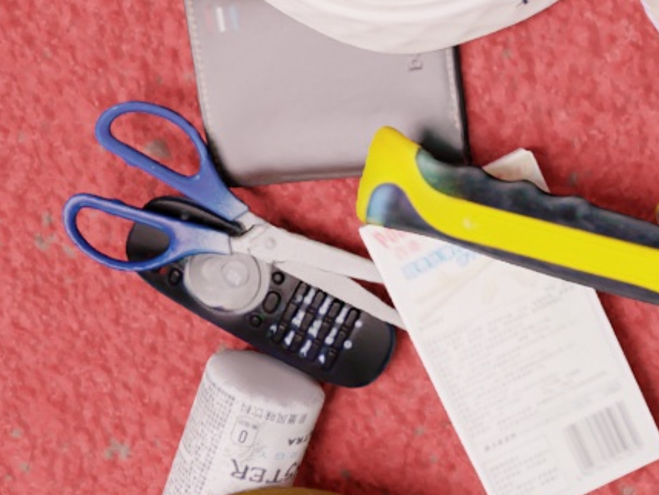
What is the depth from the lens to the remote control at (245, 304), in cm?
67.1
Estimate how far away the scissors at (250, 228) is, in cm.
64.6
